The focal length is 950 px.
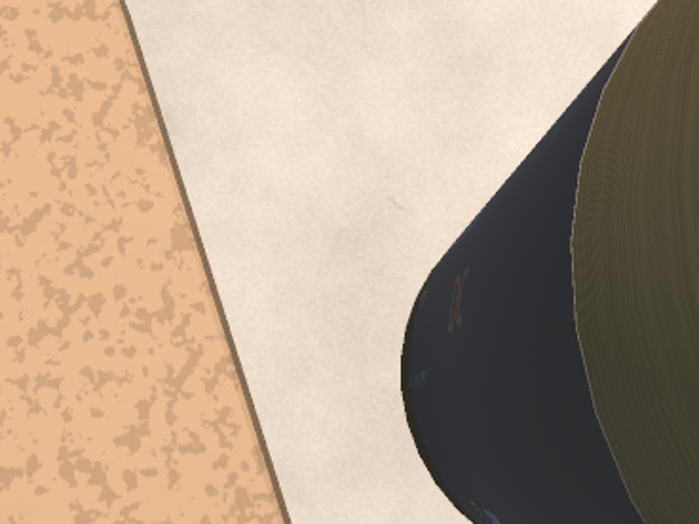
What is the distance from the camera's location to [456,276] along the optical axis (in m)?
0.13

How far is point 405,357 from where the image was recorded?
0.17 meters

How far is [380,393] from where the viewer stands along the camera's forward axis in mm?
182

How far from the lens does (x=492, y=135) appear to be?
0.19m

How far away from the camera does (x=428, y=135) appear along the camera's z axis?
0.628 feet

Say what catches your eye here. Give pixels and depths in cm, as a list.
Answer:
- box (0, 333): 14.8 cm

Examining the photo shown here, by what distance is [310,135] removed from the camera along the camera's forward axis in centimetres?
19.0

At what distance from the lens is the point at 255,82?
192 millimetres
